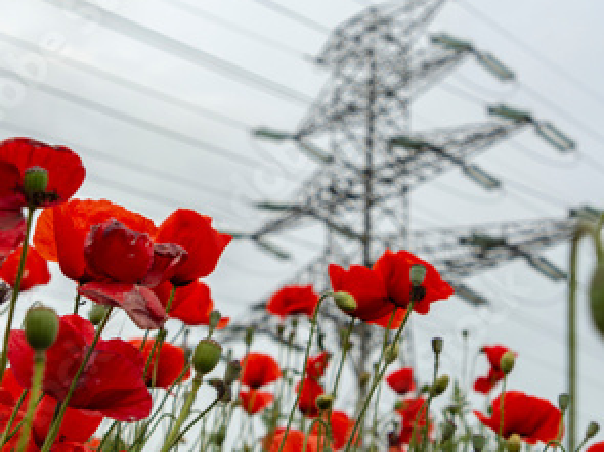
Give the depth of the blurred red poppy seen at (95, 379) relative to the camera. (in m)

0.416

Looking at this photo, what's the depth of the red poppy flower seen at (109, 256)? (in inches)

16.3

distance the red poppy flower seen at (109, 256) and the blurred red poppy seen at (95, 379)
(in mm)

39

